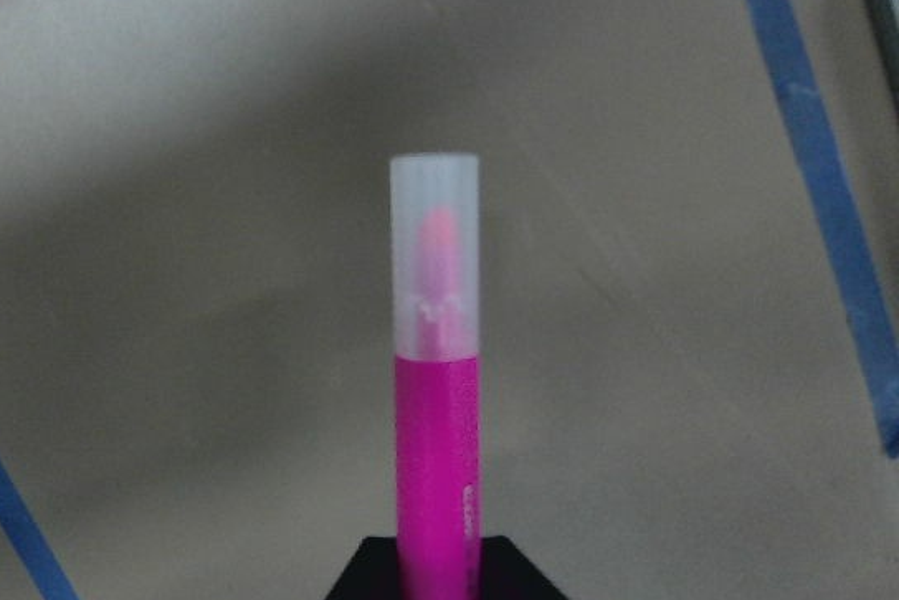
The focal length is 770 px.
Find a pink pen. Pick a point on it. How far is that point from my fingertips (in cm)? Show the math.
Where the fingertips would meet: at (434, 575), depth ≈ 16.0 cm
Pink pen: at (433, 185), depth ≈ 13.9 cm
Forward = object depth − fingertip depth = 13.9 − 16.0 = -2.1 cm
Right of the fingertips ≈ -0.2 cm
Down from the fingertips ≈ -7.8 cm
Distance = √(forward² + right² + down²) = √((-2.1)² + (-0.2)² + (-7.8)²) = 8.1 cm
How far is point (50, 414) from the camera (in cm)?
21.9
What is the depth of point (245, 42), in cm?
19.3
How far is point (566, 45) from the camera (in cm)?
19.0
